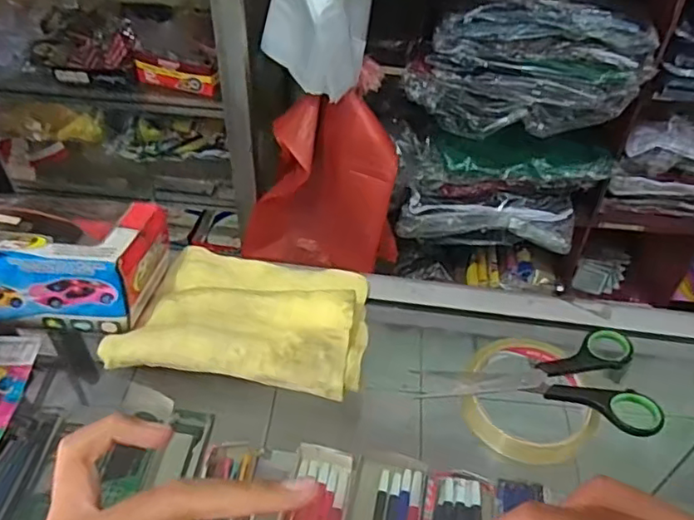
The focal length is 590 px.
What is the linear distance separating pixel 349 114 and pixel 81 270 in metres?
0.758

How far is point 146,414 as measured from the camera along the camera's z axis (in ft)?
2.018

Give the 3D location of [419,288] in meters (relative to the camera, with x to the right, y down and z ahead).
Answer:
(0.059, 0.023, 0.480)

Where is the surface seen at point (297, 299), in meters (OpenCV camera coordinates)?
(-0.035, 0.028, 0.417)

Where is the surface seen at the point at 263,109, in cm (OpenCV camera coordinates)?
(-18.2, -32.9, 130.0)

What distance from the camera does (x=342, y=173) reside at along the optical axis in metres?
1.139

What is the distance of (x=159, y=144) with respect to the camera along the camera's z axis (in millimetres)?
1288

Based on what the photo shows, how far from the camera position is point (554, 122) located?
41.65 inches

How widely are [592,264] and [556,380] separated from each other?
4.179 feet

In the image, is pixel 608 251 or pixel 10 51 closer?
pixel 10 51

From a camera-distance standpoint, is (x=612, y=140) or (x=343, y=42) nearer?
(x=343, y=42)

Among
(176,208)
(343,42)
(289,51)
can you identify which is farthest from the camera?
(176,208)

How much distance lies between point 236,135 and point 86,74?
12.00 inches

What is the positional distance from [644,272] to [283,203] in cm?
89.7

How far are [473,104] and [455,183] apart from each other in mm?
189

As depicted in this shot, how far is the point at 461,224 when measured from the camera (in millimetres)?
1240

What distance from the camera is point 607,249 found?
5.183 feet

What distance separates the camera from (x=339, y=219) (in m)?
1.187

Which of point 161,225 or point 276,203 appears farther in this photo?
point 276,203

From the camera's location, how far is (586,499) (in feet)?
0.586

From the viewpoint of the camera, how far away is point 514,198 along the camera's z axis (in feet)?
3.951

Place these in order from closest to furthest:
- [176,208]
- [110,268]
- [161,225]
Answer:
[110,268] → [161,225] → [176,208]

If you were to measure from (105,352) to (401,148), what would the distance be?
2.895 feet
